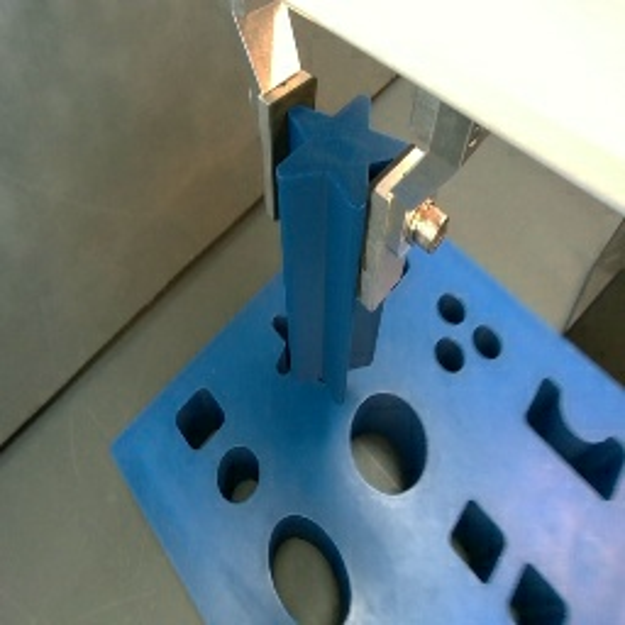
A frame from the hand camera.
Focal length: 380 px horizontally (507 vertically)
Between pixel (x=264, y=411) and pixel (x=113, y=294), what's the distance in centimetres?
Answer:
15 centimeters.
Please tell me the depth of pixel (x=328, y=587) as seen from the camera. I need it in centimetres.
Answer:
22 centimeters.
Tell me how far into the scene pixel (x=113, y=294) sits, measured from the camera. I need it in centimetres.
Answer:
29 centimeters.
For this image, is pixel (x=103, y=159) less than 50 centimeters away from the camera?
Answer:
Yes.
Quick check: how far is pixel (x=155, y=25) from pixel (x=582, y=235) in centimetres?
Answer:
39 centimeters.
